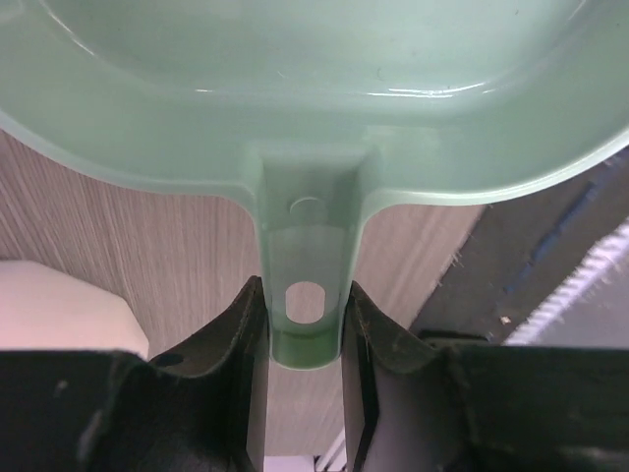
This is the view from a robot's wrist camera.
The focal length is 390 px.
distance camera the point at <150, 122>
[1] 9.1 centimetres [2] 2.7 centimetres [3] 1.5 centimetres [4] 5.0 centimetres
[1]
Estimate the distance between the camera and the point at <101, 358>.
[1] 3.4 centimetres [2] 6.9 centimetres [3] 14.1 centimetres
[1]
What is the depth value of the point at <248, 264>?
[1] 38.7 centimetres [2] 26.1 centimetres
[2]
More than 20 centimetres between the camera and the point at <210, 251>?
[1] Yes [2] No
[1]
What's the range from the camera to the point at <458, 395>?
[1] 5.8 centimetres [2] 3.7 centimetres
[2]
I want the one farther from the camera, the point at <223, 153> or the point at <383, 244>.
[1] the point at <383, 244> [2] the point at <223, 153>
[1]
